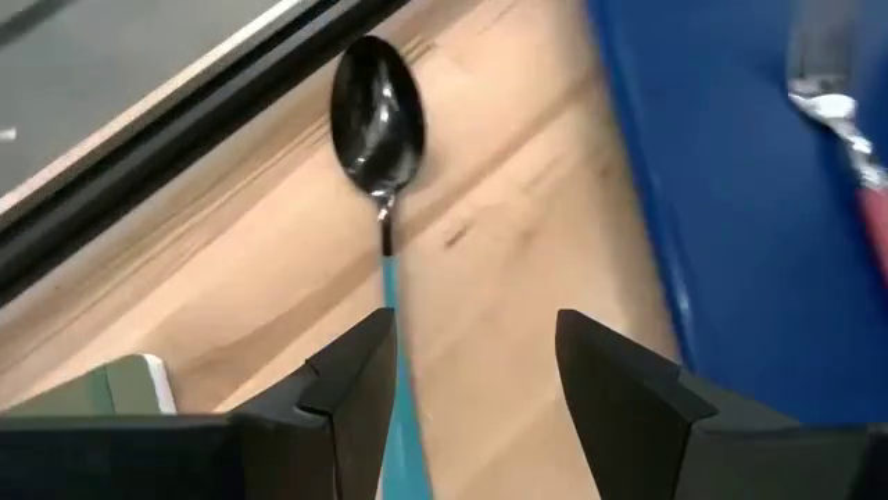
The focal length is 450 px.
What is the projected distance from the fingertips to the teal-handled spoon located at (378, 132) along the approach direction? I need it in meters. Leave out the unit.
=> 0.102
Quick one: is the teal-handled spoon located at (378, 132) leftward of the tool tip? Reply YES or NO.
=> YES
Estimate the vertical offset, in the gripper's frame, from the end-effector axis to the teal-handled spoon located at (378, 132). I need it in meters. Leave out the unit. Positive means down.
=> -0.038
